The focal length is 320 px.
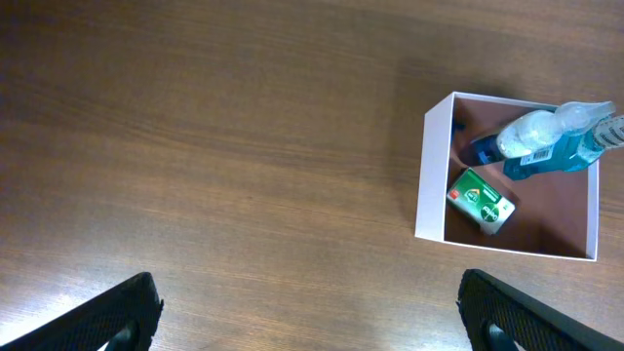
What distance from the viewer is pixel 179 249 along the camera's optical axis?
457mm

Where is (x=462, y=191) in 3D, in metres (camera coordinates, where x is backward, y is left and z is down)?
(-0.452, -0.213, 0.022)

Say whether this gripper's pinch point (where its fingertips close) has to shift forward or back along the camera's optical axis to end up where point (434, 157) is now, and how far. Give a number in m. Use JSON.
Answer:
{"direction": "forward", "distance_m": 0.338}

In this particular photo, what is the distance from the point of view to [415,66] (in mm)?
502

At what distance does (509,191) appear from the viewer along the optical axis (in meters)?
0.480

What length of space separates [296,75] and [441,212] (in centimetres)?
29.2

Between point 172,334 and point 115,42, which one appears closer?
point 172,334

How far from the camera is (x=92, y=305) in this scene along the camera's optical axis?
71 millimetres

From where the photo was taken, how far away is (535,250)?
1.540ft

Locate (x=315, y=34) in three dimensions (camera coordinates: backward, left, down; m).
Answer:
(-0.504, -0.003, -0.226)

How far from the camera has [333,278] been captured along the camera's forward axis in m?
0.459

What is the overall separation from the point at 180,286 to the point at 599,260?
623mm

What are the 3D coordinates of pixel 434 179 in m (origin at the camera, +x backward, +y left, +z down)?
(-0.422, -0.161, 0.005)

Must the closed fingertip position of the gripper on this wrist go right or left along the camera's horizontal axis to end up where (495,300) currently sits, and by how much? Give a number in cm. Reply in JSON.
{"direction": "right", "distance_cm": 4.6}

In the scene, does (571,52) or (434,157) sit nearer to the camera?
(434,157)

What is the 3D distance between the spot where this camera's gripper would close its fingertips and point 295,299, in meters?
0.387

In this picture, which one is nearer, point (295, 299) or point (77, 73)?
point (295, 299)

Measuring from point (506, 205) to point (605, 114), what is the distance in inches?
6.62

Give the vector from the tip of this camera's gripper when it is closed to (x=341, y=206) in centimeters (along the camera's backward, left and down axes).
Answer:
(-37.6, -4.2, 1.1)

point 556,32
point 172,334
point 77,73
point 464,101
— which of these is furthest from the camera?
point 556,32

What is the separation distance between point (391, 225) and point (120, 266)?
39.8cm

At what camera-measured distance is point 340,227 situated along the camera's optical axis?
46.8cm

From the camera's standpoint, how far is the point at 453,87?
500 millimetres

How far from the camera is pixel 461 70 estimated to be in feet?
1.653

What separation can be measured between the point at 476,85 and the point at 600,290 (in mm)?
359

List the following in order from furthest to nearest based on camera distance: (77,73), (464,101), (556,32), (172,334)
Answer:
(556,32) > (77,73) > (172,334) > (464,101)

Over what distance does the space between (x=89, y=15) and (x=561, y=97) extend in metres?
0.765
